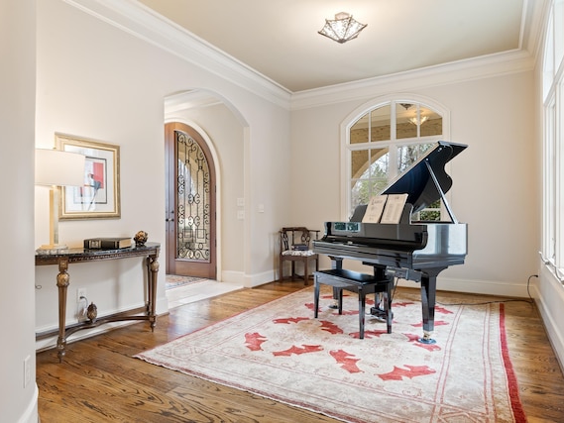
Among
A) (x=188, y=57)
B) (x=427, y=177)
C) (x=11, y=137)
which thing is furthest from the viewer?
(x=188, y=57)

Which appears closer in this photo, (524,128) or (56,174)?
(56,174)

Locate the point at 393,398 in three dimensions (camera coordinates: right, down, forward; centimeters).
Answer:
(62, 105, 203)

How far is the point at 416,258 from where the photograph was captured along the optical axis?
9.06ft

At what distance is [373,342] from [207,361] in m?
1.29

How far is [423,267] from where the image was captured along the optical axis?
9.25ft

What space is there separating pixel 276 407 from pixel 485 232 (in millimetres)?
3787

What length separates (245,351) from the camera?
2.75 m

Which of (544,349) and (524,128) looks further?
(524,128)

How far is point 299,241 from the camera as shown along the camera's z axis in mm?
5895

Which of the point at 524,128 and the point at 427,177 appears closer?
the point at 427,177

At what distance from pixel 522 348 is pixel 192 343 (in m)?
2.56

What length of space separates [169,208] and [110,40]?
125 inches

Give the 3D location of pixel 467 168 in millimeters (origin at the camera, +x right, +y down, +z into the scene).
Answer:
(2406, -553, 4702)

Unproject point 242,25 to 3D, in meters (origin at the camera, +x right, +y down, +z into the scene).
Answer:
(-0.40, -1.90, 3.74)

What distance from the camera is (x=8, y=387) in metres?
1.49

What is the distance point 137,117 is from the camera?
3551mm

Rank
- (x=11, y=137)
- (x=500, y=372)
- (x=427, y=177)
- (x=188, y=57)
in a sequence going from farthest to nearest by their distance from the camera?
(x=188, y=57) → (x=427, y=177) → (x=500, y=372) → (x=11, y=137)

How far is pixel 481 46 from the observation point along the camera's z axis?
4.22 meters

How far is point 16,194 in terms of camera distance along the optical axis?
156 cm

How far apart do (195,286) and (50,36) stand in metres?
3.46

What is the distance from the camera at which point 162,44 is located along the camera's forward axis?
12.4 feet

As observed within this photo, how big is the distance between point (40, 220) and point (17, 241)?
1.46 metres
